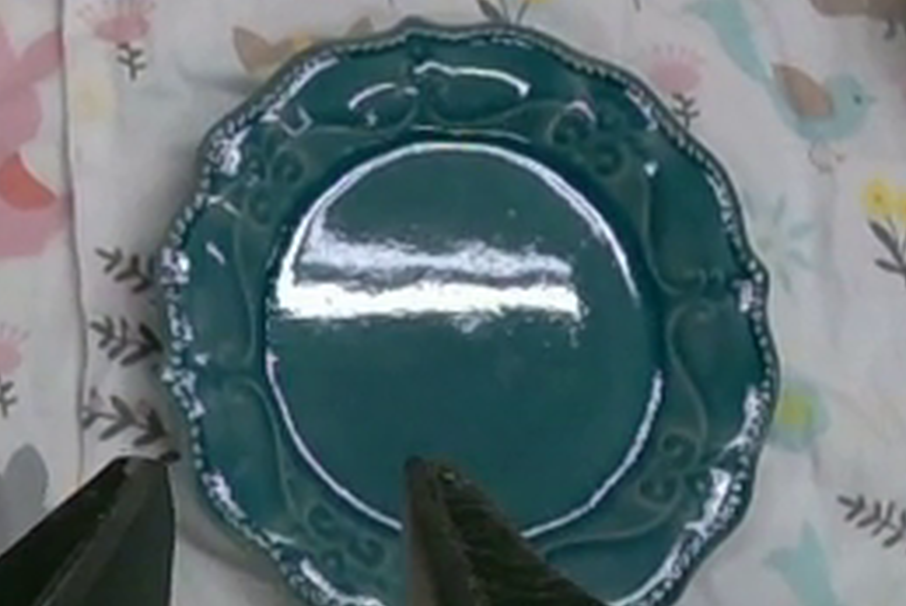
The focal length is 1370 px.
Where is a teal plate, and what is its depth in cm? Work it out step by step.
Location: (456, 250)
Opposite edges: (170, 344), (763, 301)
Size in the image = √((763 - 170)² + (344 - 301)²) = 595 px
Real size ≈ 19.7 cm
Depth = focal length × real size / size in the image = 1370 × 19.7 / 595 = 45.4 cm
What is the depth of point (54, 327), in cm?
41.8
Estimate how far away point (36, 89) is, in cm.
43.0
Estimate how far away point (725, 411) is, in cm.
44.7
